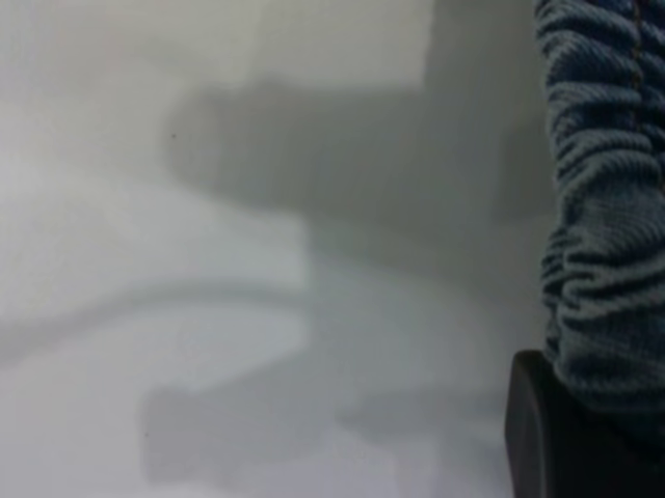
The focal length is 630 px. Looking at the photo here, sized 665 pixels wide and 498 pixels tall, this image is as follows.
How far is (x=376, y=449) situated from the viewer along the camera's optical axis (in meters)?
0.139

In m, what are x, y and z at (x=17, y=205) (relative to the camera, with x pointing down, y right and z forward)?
(-0.010, -0.064, 0.129)

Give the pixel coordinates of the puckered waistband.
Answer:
(609,208)

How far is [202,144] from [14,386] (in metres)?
0.062

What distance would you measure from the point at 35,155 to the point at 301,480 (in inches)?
3.43

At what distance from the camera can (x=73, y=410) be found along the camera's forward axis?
5.14 inches

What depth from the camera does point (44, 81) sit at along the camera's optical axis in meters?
0.130

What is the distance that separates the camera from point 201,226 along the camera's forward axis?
134 mm

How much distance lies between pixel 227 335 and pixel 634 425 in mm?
79

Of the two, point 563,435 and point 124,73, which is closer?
point 563,435

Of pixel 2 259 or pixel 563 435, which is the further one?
pixel 2 259

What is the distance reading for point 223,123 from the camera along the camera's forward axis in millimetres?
135

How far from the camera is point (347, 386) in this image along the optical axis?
0.138 metres

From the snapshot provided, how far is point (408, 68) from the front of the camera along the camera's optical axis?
13.9cm

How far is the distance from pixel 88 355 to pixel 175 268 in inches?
0.97

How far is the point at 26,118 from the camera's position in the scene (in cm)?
12.9

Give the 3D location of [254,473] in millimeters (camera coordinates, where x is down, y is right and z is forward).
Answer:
(46, -18, 136)

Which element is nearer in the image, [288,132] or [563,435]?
[563,435]
